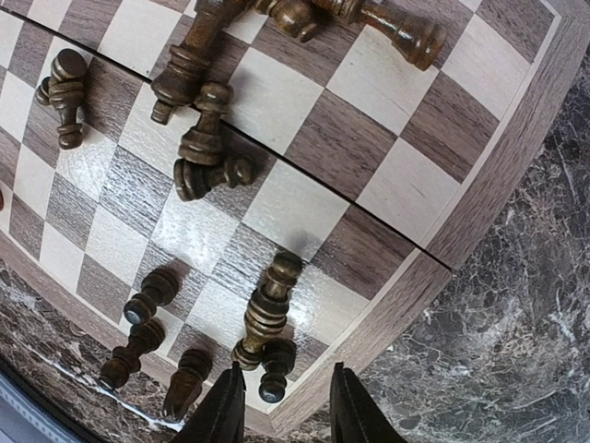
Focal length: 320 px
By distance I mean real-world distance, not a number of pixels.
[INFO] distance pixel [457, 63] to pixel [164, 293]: 6 inches.
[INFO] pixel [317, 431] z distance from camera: 7 inches.
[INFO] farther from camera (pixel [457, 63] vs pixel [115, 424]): Pixel [115, 424].
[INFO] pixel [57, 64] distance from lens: 4 inches.
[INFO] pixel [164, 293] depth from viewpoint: 5 inches.
